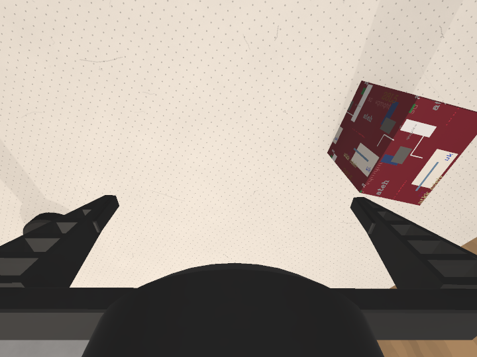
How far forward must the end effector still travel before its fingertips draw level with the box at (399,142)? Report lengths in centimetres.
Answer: Looks like 9.4 centimetres.
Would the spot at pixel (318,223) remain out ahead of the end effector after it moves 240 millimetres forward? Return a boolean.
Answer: False
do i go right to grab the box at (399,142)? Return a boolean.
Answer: True
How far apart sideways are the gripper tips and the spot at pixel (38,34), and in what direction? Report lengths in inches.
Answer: 8.0 inches to the left, roughly.
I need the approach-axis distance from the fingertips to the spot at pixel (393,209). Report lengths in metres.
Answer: 0.182 metres ahead.
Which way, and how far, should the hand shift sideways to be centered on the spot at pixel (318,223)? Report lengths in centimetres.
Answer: 12.9 centimetres to the right or so.
